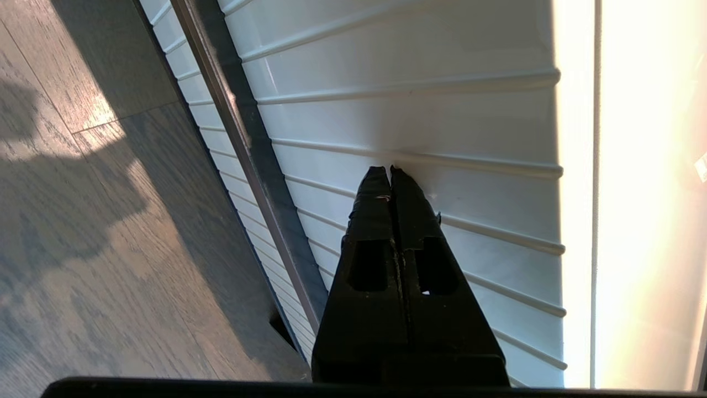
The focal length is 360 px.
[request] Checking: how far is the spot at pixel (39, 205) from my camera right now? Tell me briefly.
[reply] Roughly 33.8 centimeters.
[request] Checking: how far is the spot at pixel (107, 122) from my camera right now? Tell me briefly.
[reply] Roughly 35.7 centimeters.
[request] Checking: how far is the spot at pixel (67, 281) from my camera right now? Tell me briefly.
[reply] Roughly 36.3 centimeters.
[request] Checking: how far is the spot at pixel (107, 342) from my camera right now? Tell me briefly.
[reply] Roughly 39.8 centimeters.
